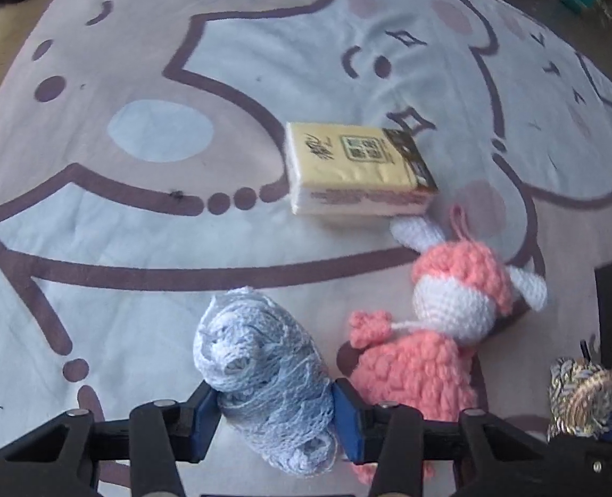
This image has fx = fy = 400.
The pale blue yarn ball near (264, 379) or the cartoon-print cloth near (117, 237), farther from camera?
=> the cartoon-print cloth
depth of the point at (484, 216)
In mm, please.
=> approximately 251mm
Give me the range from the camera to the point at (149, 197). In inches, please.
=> approximately 8in
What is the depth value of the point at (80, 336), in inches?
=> approximately 7in
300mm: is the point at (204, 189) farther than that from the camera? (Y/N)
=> N
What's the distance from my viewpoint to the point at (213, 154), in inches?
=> approximately 9in
